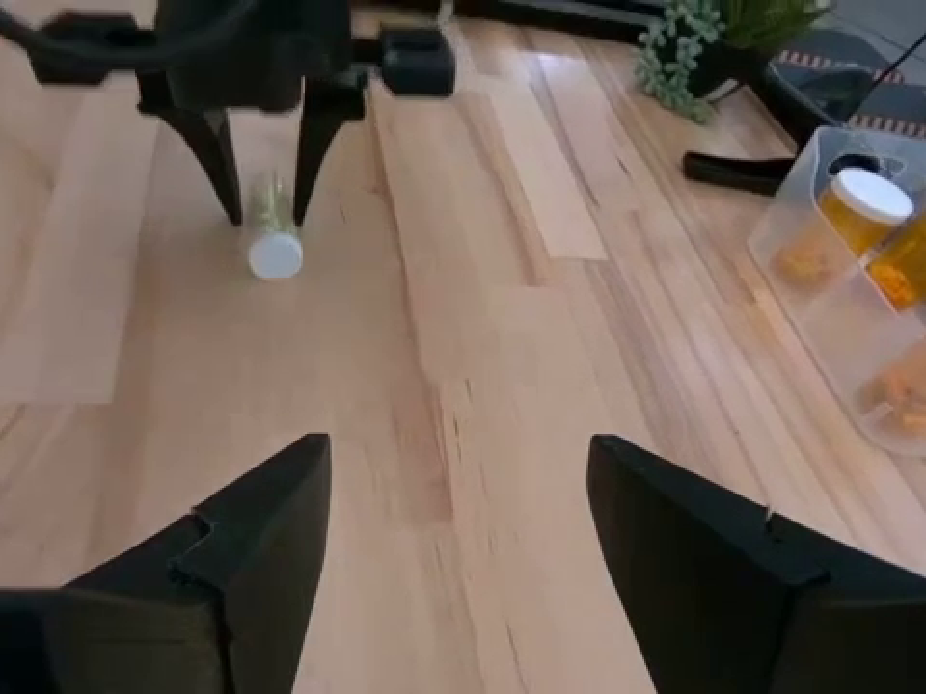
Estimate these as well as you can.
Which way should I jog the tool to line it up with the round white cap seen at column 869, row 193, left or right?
right
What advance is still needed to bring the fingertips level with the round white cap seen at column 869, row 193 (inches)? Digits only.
11
